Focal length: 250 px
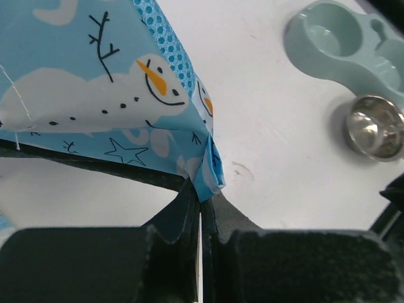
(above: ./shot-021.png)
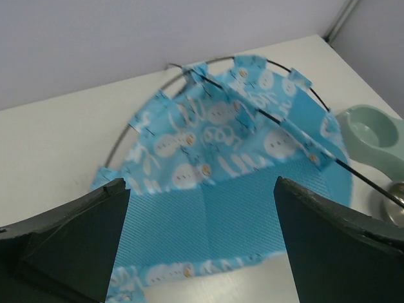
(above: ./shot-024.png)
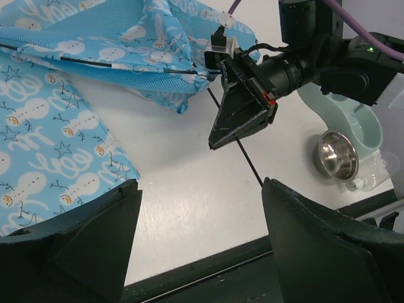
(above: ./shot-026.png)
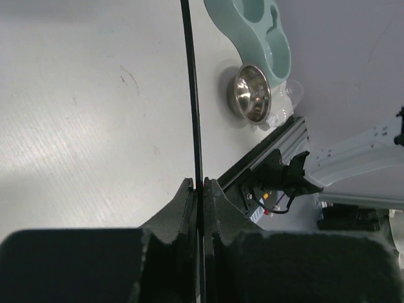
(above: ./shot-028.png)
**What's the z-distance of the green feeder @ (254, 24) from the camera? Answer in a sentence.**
In this image, the depth of the green feeder @ (254, 24) is roughly 53.1 centimetres.

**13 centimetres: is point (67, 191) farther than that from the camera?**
Yes.

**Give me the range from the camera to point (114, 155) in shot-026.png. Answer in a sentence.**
From the lens, point (114, 155) in shot-026.png is about 42.2 centimetres away.

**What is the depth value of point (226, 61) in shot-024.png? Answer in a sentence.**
Relative to the camera, point (226, 61) in shot-024.png sits at a depth of 72.1 centimetres.

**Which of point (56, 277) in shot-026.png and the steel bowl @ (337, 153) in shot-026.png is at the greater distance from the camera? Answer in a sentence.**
When point (56, 277) in shot-026.png and the steel bowl @ (337, 153) in shot-026.png are compared by camera distance, the farther is the steel bowl @ (337, 153) in shot-026.png.

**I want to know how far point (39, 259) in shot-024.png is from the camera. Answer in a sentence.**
The estimated depth of point (39, 259) in shot-024.png from the camera is 7.0 centimetres.

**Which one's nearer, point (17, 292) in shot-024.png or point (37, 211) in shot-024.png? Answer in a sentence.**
Of point (17, 292) in shot-024.png and point (37, 211) in shot-024.png, the one in front from the camera's view is point (17, 292) in shot-024.png.

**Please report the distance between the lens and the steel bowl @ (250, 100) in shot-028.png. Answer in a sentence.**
The range from the camera to the steel bowl @ (250, 100) in shot-028.png is 57.1 centimetres.

